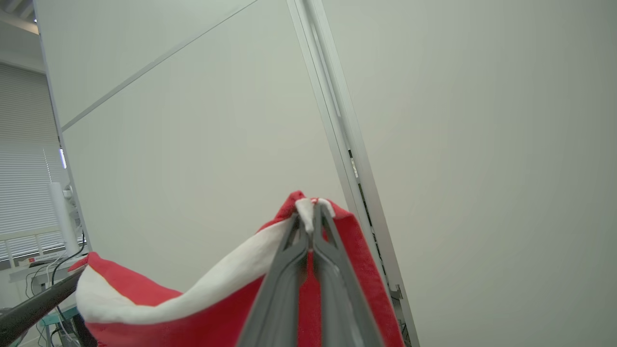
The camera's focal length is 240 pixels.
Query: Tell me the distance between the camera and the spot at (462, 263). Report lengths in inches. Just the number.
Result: 18.2
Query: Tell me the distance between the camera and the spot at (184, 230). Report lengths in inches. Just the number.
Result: 26.5
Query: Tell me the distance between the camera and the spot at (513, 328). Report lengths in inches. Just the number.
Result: 16.9
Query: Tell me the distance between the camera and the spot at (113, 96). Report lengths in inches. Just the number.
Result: 28.7
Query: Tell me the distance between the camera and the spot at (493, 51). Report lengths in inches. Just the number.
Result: 16.6
